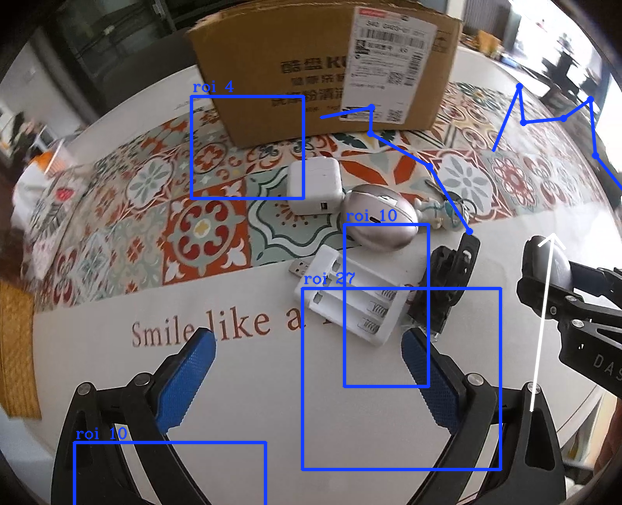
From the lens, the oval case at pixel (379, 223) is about 6.5 in away.
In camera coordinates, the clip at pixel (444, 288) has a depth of 5.3 in.
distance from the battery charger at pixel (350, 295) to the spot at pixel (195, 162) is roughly 9.1 in
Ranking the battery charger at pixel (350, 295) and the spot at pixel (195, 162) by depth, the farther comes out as the spot at pixel (195, 162).
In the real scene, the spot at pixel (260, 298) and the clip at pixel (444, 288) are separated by 5.3 in, point to point.
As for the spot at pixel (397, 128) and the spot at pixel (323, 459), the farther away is the spot at pixel (397, 128).
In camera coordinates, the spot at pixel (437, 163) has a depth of 8.4 in.
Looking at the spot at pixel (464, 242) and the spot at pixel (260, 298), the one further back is the spot at pixel (260, 298).
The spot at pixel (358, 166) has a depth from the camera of 8.6 in.
